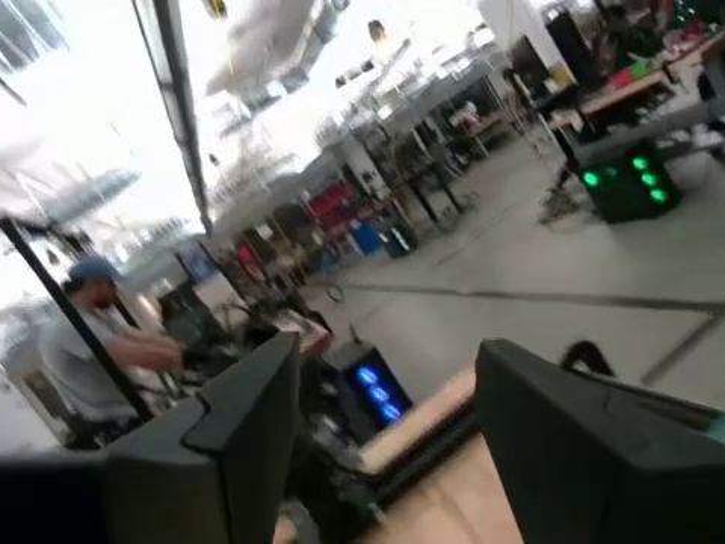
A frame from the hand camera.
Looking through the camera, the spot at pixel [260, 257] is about 5.41 m away.
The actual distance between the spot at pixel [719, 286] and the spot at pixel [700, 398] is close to 0.75 m.
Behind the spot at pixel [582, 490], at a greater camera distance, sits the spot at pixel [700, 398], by 1.61 m.
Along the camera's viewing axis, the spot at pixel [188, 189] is 5.00 m out.
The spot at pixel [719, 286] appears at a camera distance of 2.18 m.
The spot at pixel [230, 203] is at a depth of 5.18 m.
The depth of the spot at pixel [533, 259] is 3.79 m.
